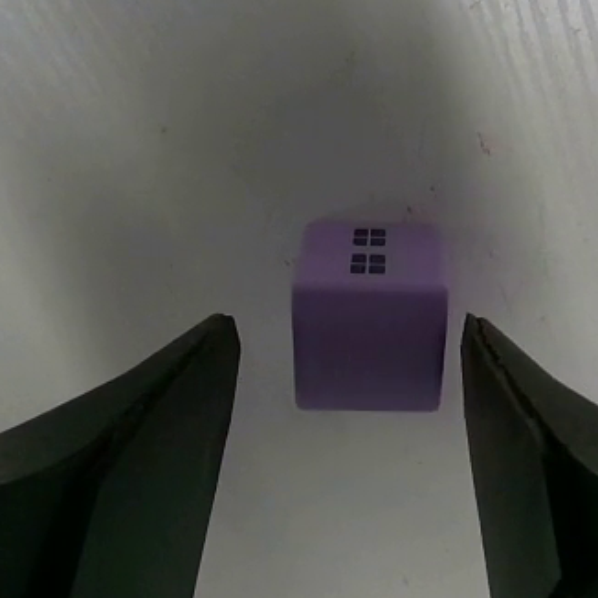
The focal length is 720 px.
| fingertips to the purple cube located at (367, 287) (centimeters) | 2 |
